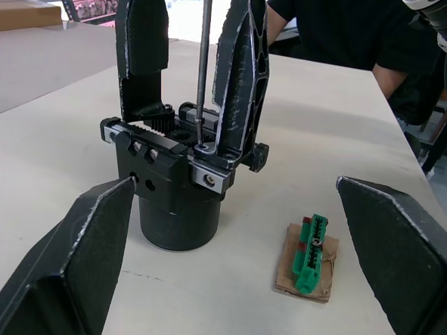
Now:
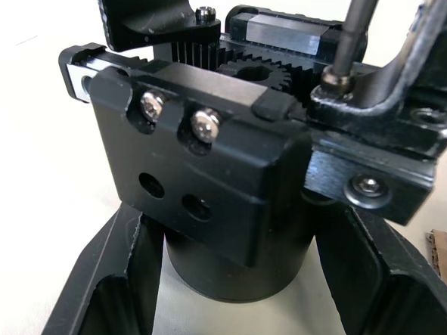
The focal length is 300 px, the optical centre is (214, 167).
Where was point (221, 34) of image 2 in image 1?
[175, 115]
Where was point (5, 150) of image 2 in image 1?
[38, 169]
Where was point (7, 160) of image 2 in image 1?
[40, 175]
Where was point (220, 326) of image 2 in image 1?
[165, 262]
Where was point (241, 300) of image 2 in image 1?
[176, 249]
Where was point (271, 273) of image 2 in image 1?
[189, 230]
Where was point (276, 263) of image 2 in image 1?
[191, 223]
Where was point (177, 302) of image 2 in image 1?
[143, 251]
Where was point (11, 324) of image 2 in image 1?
hidden
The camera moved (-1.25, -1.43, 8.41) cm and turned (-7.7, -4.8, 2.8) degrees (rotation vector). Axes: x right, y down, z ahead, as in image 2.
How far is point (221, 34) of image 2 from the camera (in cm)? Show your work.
Match in image 1: (175, 115)
Lens distortion: small
Corrected for the turn = (175, 115) rotated by (7.7, 4.8, -2.8) degrees = (196, 74)
Parallax in y = 74 - 34 = 40 px
Pixels from centre = 74 - 167 = -93 px
Depth = (focal length · move down - pixels from centre · move ahead) / parallax = (300 · (-1.43) - (-93) · 8.41) / 40 = (-429 - (-782.13)) / 40 = 353.13 / 40 = 8.8 cm
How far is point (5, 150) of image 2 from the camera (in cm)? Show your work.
Match in image 1: (38, 169)
Lens distortion: small
Corrected for the turn = (38, 169) rotated by (7.7, 4.8, -2.8) degrees = (69, 137)
Parallax in x = 69 - 5 = 64 px
Pixels from centre = 69 - 214 = -145 px
Depth = (focal length · move right - pixels from centre · move ahead) / parallax = (300 · (-1.25) - (-145) · 8.41) / 64 = (-375 - (-1219.45)) / 64 = 844.45 / 64 = 13.2 cm
